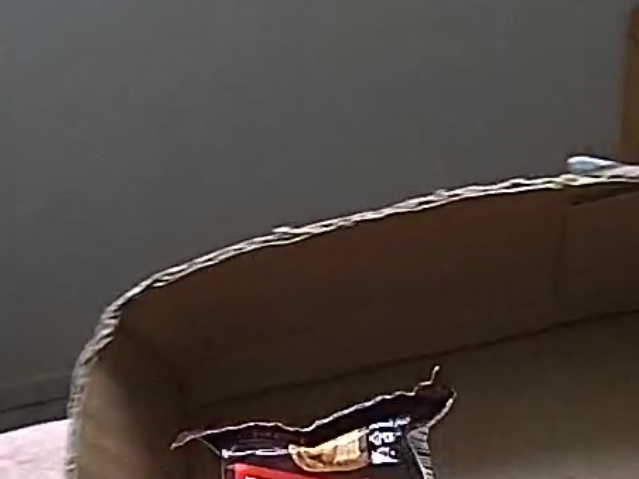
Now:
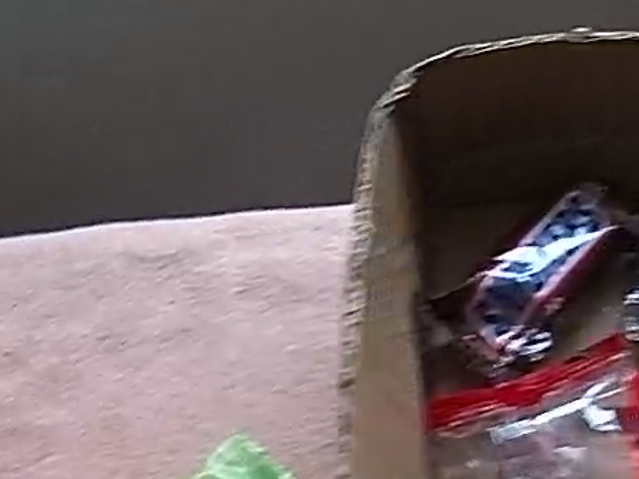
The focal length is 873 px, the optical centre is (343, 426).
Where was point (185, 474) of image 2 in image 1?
out of view
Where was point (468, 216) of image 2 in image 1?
[225, 419]
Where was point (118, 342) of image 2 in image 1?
out of view
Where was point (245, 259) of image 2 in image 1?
out of view
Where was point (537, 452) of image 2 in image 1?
out of view
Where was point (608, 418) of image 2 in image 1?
out of view
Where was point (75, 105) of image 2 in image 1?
out of view
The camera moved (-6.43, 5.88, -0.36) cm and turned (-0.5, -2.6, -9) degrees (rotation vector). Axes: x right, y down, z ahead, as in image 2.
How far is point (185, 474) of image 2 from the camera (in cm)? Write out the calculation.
Same point in image 1: out of view, so can't triangulate
Estimated depth ≈ 26.3 cm
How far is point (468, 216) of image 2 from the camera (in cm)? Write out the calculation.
Same point in image 1: (225, 419)
Lens distortion: small
Without the rotation = (225, 419) rotated by (0.5, 2.6, 9) degrees = (268, 396)
Disparity in x = 268 − 468 = -200 px
Pixels from centre = 268 − 343 = -75 px
Depth = (focal length × move right − pixels from centre × move ahead) / disparity = (873 × (-6.43) − (-75) × (-0.36)) / (-200) = (-5613.39 − 27) / (-200) = -5640.39 / (-200) = 28.2 cm
